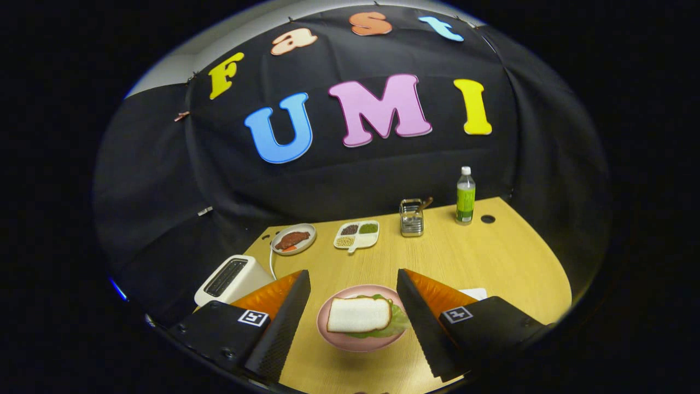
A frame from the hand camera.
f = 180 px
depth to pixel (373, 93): 0.54 m
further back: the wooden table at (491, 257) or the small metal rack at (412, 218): the small metal rack
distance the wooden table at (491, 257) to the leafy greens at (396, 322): 0.32 m
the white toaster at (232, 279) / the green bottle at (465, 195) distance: 0.68 m
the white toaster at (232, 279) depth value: 0.29 m
